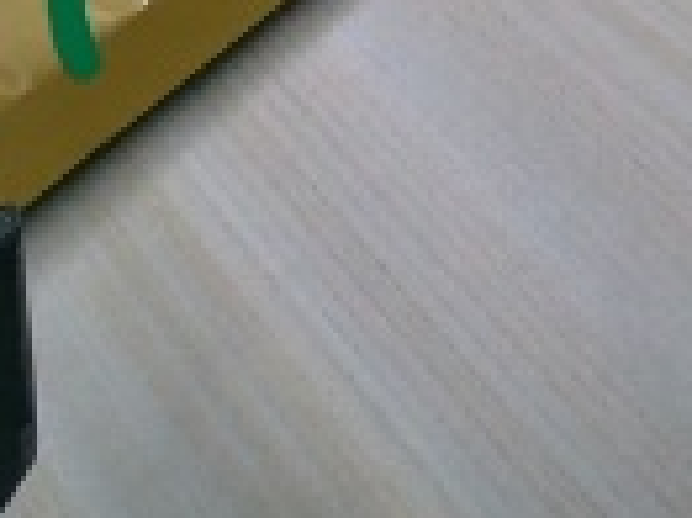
Q1. What's the camera's distance to the surface at (150, 44) in millimetres? No need to be exact. Answer in a sentence.
A1. The estimated depth of the surface at (150, 44) from the camera is 147 millimeters.

Q2. Estimate the distance from the camera to the surface at (277, 446). In millimetres, please. No need to be exact. Answer in a sentence.
A2. Relative to the camera, the surface at (277, 446) sits at a depth of 128 millimeters.

Q3. Not the pixel distance, the real one: how far is the surface at (118, 393) from the surface at (150, 44) in millimetres? No need to be exact. Answer in a sentence.
A3. The real-world distance between the surface at (118, 393) and the surface at (150, 44) is approximately 45 millimeters.

Q4. What's the spatial distance between the surface at (176, 76) and the surface at (277, 446) in millimetres? No need to be exact. Answer in a sentence.
A4. Taking depth into account, the surface at (176, 76) and the surface at (277, 446) are 49 millimeters apart.

Q5. What distance is the surface at (176, 76) from the camera at in millimetres? No need to be exact. Answer in a sentence.
A5. Looking through the camera, the surface at (176, 76) is about 146 millimeters away.

Q6. So how far away from us is the surface at (118, 393) in this picture in millimetres? No need to be exact. Answer in a sentence.
A6. The surface at (118, 393) has a depth from the camera of 132 millimeters.

Q7. Report the depth value at the surface at (208, 39). In millimetres, please. No need to be exact. Answer in a sentence.
A7. The distance from the camera to the surface at (208, 39) is 148 millimeters.

Q8. Find the depth of the surface at (44, 29). In millimetres, please. No need to be exact. Answer in a sentence.
A8. The surface at (44, 29) lies at roughly 147 millimeters from the camera.

